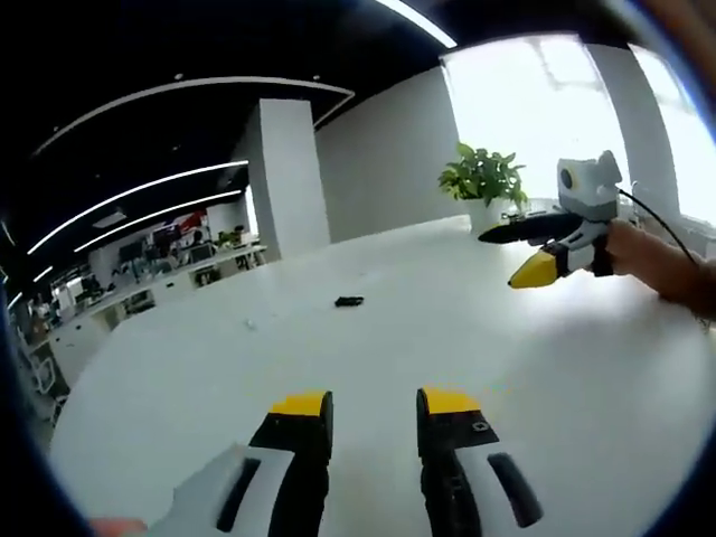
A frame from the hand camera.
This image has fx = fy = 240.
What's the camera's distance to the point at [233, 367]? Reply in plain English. Somewhere near 0.22 m.
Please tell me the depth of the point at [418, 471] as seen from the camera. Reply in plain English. 0.10 m, roughly.
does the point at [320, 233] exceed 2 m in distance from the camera yes
